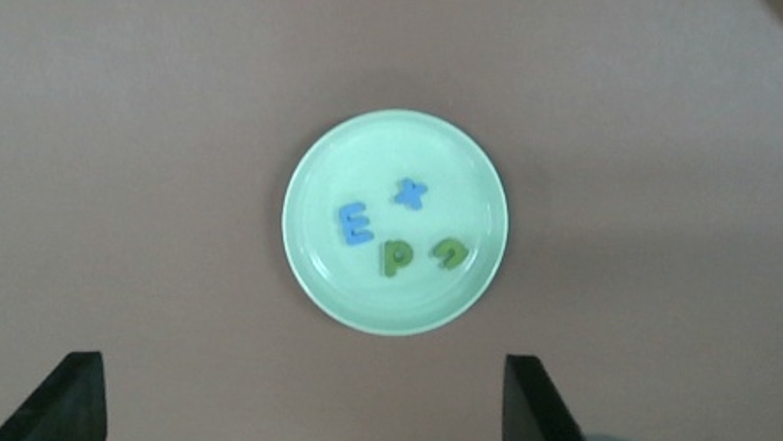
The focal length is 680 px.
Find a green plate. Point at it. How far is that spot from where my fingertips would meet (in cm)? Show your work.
Where the fingertips would meet: at (303, 393), depth ≈ 16.4 cm
Green plate: at (315, 270), depth ≈ 61.8 cm
Forward = object depth − fingertip depth = 61.8 − 16.4 = 45.4 cm
Right of the fingertips ≈ -1.8 cm
Down from the fingertips ≈ 5.9 cm
Total distance = √(forward² + right² + down²) = √(45.4² + (-1.8)² + 5.9²) = 45.8 cm
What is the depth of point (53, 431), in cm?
12.5
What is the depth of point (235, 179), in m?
0.625
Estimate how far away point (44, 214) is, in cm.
62.3
